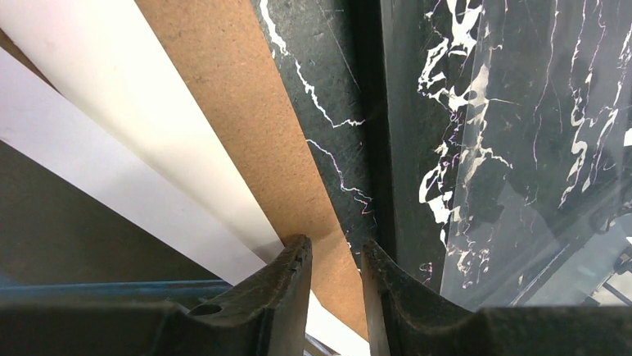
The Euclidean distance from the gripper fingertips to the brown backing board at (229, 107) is 0.071 metres.
